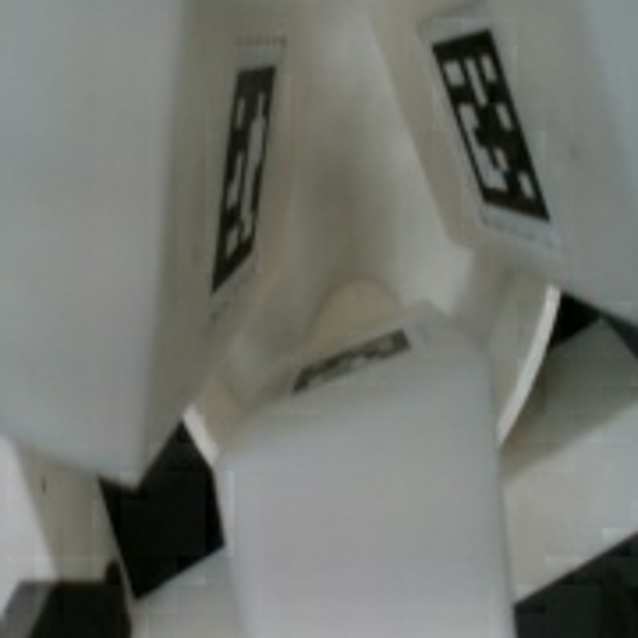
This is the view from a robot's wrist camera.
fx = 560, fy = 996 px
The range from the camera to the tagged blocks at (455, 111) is 10 cm.
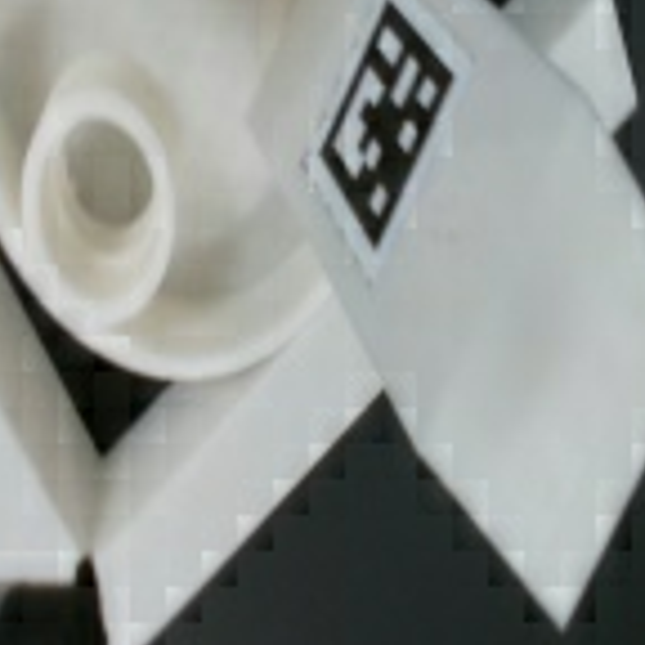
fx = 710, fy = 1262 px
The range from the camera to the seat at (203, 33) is 17 cm.
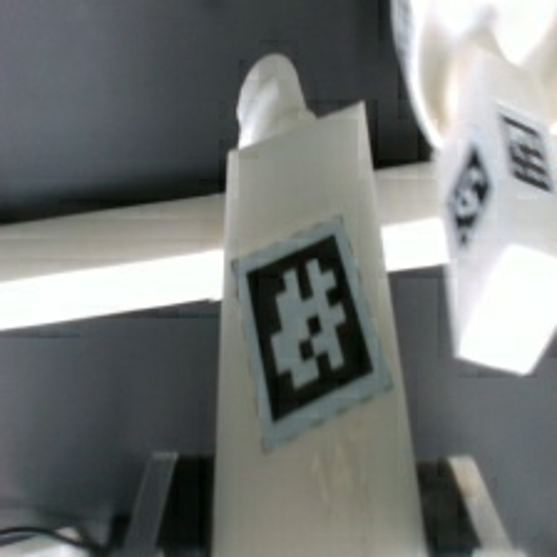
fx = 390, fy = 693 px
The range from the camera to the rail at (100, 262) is 22 cm.
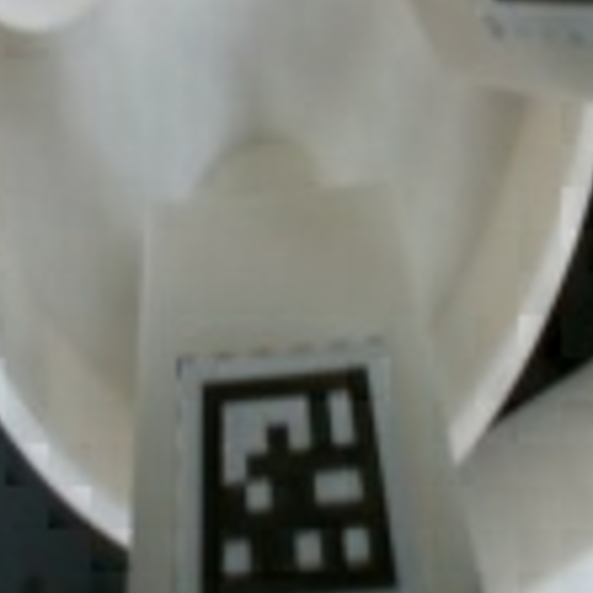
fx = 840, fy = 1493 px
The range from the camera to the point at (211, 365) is 10 cm.
